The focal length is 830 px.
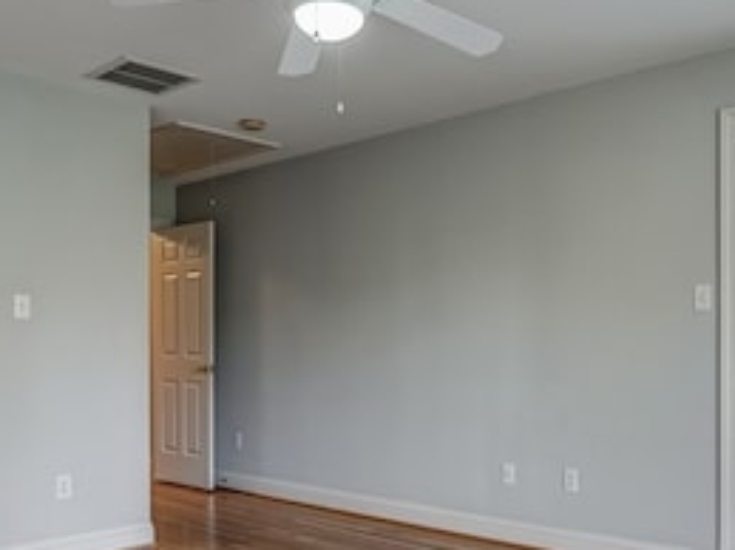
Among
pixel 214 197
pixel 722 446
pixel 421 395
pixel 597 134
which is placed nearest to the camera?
pixel 722 446

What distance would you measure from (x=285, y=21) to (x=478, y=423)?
2483 mm

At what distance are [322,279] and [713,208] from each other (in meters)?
2.83

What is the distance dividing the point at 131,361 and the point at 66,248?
0.71 m

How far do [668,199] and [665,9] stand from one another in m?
0.98

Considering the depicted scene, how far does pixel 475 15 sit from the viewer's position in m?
3.54

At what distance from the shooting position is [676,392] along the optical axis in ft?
12.9

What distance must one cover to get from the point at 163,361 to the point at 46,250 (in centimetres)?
268

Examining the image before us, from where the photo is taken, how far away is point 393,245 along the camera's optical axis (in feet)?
17.8

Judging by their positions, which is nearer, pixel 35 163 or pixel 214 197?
pixel 35 163

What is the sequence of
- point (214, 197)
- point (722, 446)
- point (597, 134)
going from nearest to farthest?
point (722, 446) < point (597, 134) < point (214, 197)

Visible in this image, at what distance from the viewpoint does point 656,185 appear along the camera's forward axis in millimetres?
4115

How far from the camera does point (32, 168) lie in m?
4.50

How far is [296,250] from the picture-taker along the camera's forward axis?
6.11m

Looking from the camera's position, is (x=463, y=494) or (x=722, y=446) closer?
(x=722, y=446)

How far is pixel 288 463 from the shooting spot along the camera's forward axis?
6.03m

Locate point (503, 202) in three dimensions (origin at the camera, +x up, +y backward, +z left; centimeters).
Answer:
(40, -481, -80)

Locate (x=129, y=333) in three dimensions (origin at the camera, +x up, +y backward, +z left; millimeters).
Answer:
(-345, -4759, 1318)

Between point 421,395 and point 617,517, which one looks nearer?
point 617,517

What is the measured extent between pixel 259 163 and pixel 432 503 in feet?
9.45

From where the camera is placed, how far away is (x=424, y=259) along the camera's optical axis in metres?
5.23

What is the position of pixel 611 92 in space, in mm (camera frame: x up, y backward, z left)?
(935, -4333, -1281)

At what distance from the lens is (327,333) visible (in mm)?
5824
